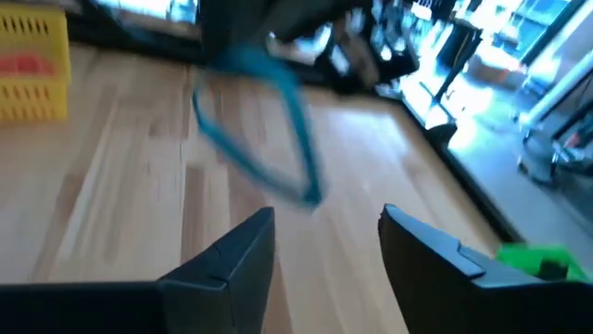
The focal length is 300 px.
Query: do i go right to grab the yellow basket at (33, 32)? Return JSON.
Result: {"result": false}
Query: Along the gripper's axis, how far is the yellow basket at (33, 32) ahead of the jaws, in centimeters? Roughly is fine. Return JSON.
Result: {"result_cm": 29}
